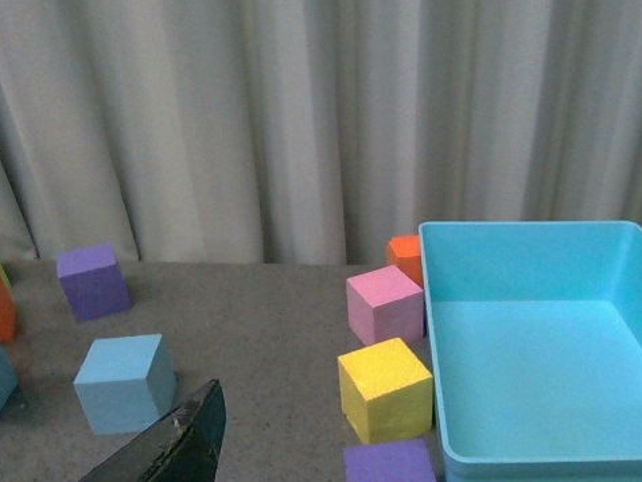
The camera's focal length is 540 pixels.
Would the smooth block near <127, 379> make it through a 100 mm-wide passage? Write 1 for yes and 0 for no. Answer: 1
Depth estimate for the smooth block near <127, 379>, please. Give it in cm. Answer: The smooth block near <127, 379> sits 43.1 cm from the camera.
